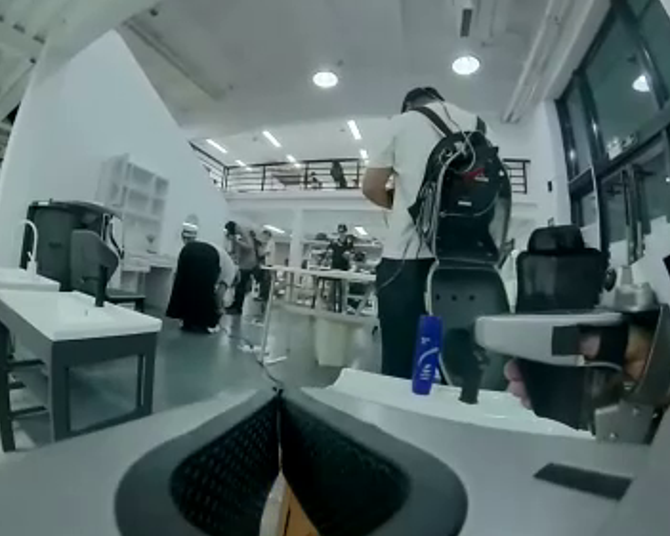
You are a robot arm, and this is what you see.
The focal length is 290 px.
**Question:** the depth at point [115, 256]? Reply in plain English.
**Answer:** In camera coordinates, point [115, 256] has a depth of 1429 millimeters.

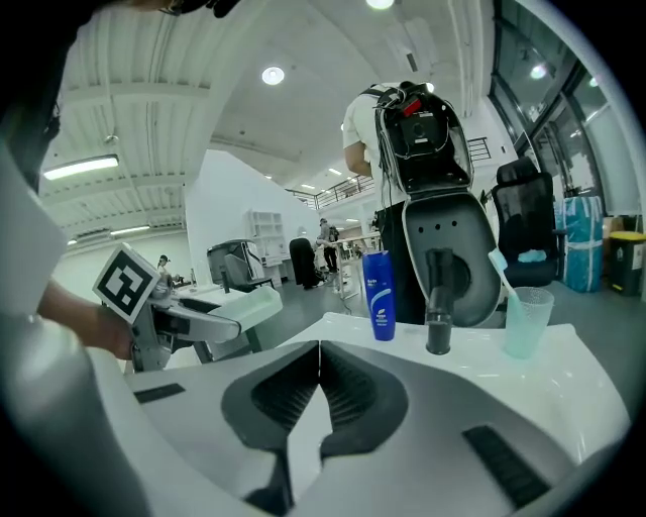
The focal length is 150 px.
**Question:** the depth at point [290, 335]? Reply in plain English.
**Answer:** In camera coordinates, point [290, 335] has a depth of 1261 millimeters.

